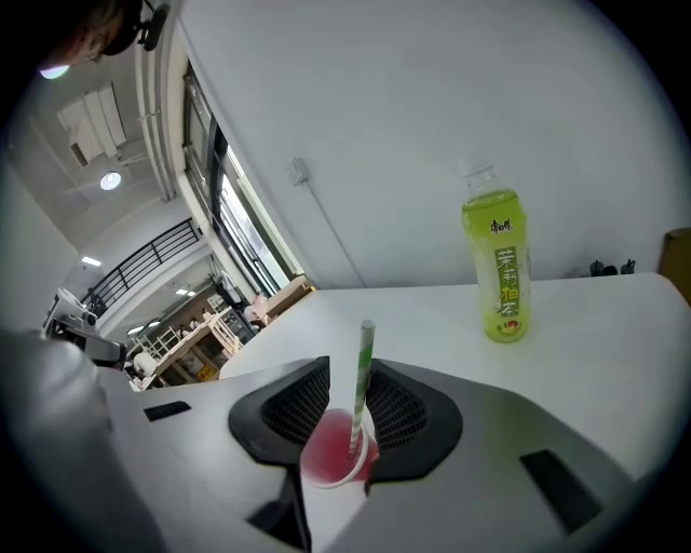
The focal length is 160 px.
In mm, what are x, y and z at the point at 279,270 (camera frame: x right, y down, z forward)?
(-871, -80, 2026)

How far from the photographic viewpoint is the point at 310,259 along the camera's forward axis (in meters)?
0.836

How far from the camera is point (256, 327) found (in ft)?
10.056

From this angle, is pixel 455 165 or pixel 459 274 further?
pixel 459 274

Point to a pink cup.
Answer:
[338, 454]

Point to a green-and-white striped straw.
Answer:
(364, 378)

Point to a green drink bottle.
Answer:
(500, 269)

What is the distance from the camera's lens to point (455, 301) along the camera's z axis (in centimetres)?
26.7

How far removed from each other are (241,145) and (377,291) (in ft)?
3.383

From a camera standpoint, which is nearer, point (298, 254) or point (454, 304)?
point (454, 304)

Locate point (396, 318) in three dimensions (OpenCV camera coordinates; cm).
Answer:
(10.5, 8.6, 32.4)

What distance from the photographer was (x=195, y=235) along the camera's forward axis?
10.383 ft

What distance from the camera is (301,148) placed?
1.614ft

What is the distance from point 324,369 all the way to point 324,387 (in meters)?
0.012

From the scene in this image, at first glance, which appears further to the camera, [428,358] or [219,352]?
[219,352]

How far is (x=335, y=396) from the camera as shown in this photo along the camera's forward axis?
233 millimetres

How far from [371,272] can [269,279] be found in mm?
2147

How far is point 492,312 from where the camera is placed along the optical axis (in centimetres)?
14.5

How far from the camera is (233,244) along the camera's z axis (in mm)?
2747

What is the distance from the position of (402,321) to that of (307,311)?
0.435 m
